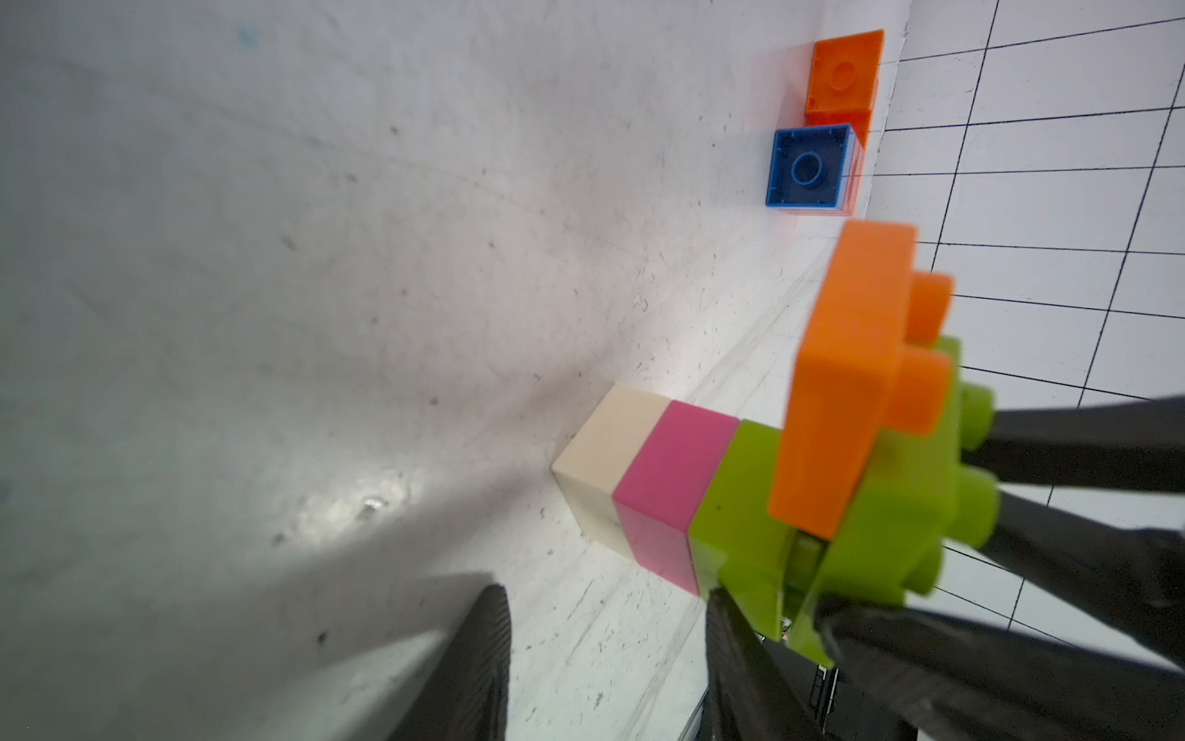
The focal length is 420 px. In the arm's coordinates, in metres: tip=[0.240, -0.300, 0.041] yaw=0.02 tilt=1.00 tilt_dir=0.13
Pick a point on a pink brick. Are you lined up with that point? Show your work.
Pink brick: pixel (660, 492)
Spot straight below the gripper: (535, 561)
Error right in the image ≈ 0.011 m
Error up in the image ≈ 0.025 m
Image right, in the arm's axes = (cos(yaw), sin(yaw)) = (cos(0.02), sin(0.02)) = (1.000, 0.020)
Image up, in the arm's axes = (-sin(yaw), cos(yaw)) = (-0.020, 1.000)
Move = error right × image right + error up × image up = 0.011 × (1.000, 0.020) + 0.025 × (-0.020, 1.000) = (0.010, 0.025) m
New position = tip + move = (0.240, -0.300) + (0.010, 0.025) = (0.250, -0.275) m
Distance to move = √(0.010² + 0.025²) = 0.027 m
Lined up (within 0.02 m)? 0.027 ≥ 0.02, so no
